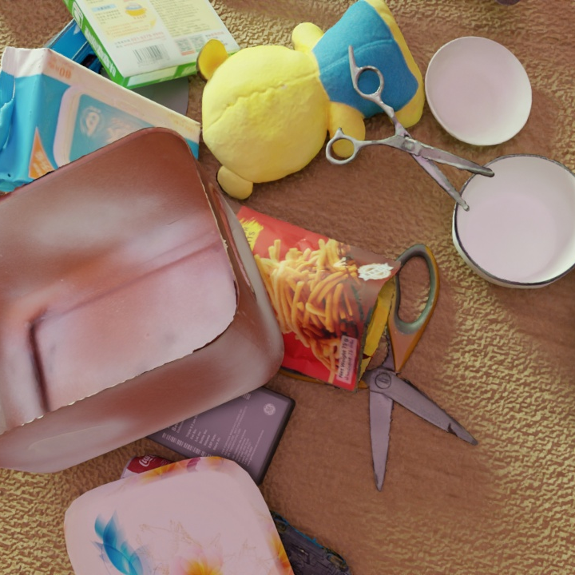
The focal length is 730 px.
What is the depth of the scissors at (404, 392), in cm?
65.8
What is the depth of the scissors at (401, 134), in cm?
61.8
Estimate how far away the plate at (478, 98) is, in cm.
67.6
